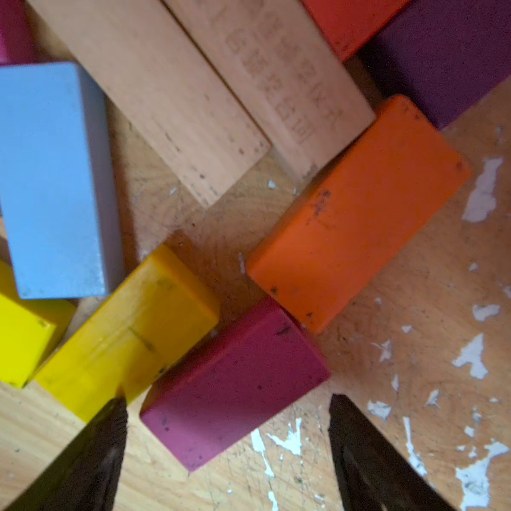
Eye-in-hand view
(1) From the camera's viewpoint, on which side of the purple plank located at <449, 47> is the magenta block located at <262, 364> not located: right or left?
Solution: right
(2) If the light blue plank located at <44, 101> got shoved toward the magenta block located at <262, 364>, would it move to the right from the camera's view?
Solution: yes
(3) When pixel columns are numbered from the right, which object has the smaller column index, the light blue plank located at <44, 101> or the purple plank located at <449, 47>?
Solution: the purple plank
